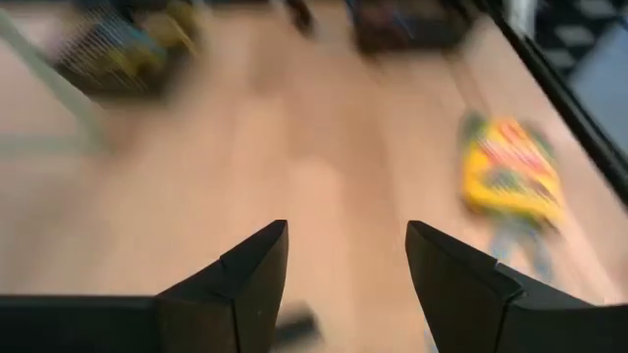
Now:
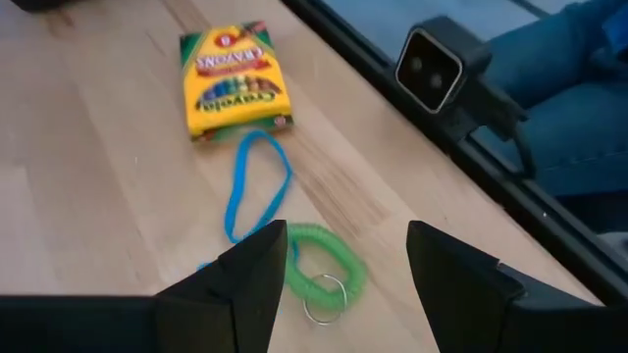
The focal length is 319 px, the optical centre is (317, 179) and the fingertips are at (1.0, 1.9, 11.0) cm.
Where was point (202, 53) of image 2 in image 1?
[487, 137]
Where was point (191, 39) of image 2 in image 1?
[479, 121]
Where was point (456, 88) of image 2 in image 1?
out of view
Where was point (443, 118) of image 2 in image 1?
out of view
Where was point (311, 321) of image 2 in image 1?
out of view
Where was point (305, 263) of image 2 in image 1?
out of view
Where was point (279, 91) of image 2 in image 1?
[553, 200]
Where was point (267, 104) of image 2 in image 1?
[539, 206]
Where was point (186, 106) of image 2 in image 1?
[466, 175]
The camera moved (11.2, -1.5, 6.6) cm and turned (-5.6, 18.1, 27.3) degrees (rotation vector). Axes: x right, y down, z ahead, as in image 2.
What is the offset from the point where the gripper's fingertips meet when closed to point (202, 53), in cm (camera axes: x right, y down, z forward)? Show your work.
Same point in image 1: (487, 137)
Lens distortion: small
Without the rotation = (487, 137) rotated by (5.6, -18.1, -27.3) degrees = (338, 65)
Disparity in x = 338 - 202 = 136 px
Pixels from centre = 338 - 317 = 21 px
Depth = (focal length * move right - pixels from centre * move ahead) / disparity = (319 * 11.2 - 21 * 6.6) / 136 = (3572.8 - 138.6) / 136 = 3434.2 / 136 = 25.3 cm
Right of the camera = (x - centre x) * depth / focal length = (202 - 317) * 25.3 / 319 = -9.1 cm
Down from the camera = (y - centre y) * depth / focal length = (53 - 179) * 25.3 / 319 = -10.0 cm
From the fingertips = (right, down, depth) - fingertips = (-9.1, -10.0, 25.3) - (1.0, 1.9, 11.0) = (-10.1, -11.9, 14.3) cm
Is that point where the fingertips would close? no
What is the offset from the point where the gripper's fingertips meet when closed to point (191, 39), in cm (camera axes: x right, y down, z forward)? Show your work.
Same point in image 1: (479, 121)
Lens distortion: small
Without the rotation = (479, 121) rotated by (5.6, -18.1, -27.3) degrees = (325, 53)
Disparity in x = 325 - 191 = 134 px
Pixels from centre = 325 - 317 = 8 px
Depth = (focal length * move right - pixels from centre * move ahead) / disparity = (319 * 11.2 - 8 * 6.6) / 134 = (3572.8 - 52.8) / 134 = 3520 / 134 = 26.3 cm
Right of the camera ~ -10.4 cm
Down from the camera ~ -11.7 cm
From the fingertips = (right, down, depth) - fingertips = (-10.4, -11.7, 26.3) - (1.0, 1.9, 11.0) = (-11.4, -13.6, 15.3) cm
Is that point where the fingertips would close? no
